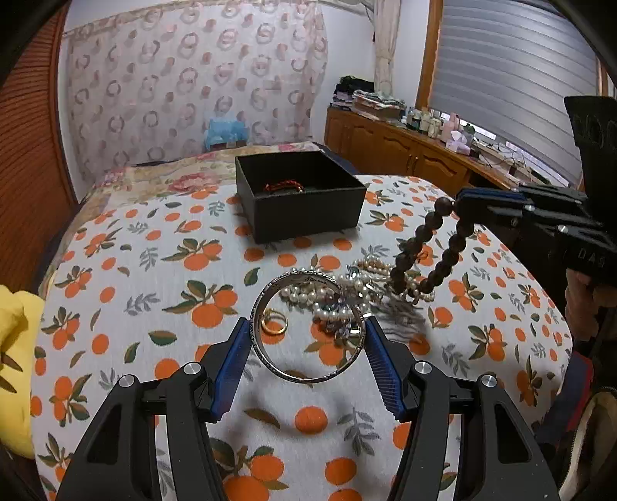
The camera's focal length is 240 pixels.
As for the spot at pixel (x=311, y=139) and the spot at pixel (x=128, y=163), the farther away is the spot at pixel (x=311, y=139).
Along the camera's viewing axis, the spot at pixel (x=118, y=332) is 5.9 inches out.
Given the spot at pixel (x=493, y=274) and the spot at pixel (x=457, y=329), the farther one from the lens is the spot at pixel (x=493, y=274).
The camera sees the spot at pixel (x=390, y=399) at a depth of 2.9 inches.
